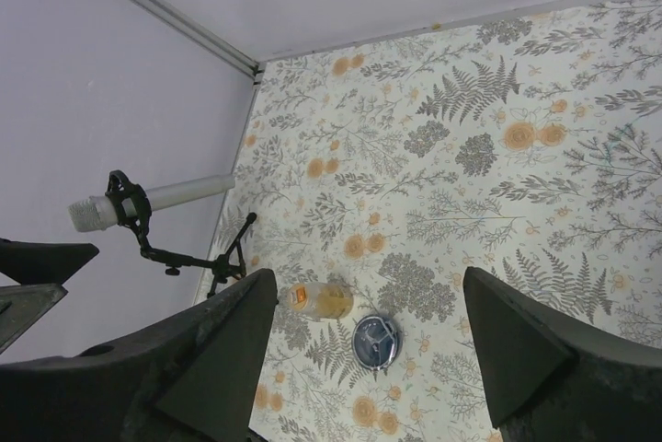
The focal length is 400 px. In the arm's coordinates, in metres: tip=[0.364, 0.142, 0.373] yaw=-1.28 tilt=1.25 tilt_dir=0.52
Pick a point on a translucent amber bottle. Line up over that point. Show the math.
Translucent amber bottle: pixel (320, 299)
Spot straight below the gripper: (562, 324)
Gap right in the picture ≈ -0.291 m
Gap up in the picture ≈ 0.040 m
Picture right, in the arm's axes = (cos(yaw), sin(yaw)) = (cos(-1.28), sin(-1.28)) = (0.287, -0.958)
Picture up, in the arm's axes = (-sin(yaw), cos(yaw)) = (0.958, 0.287)
Move = gap right · picture right + gap up · picture up = -0.291 · (0.287, -0.958) + 0.040 · (0.958, 0.287) = (-0.045, 0.290) m
Target = tip + move = (0.364, 0.142) + (-0.045, 0.290) = (0.319, 0.432) m
Distance to move = √((-0.045)² + 0.290²) = 0.293 m
Lined up before moving (within 0.02 m)? 0.293 ≥ 0.02, so no
